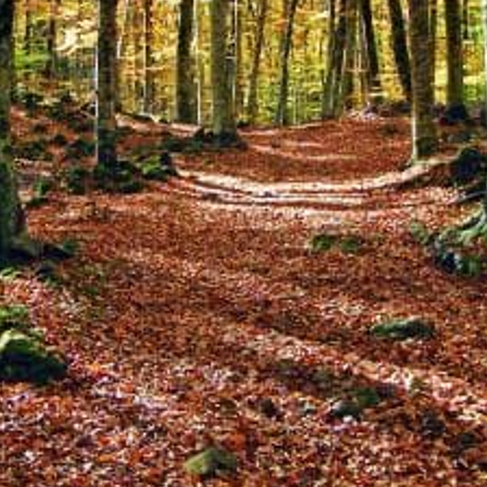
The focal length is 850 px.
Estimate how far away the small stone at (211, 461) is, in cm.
500.8
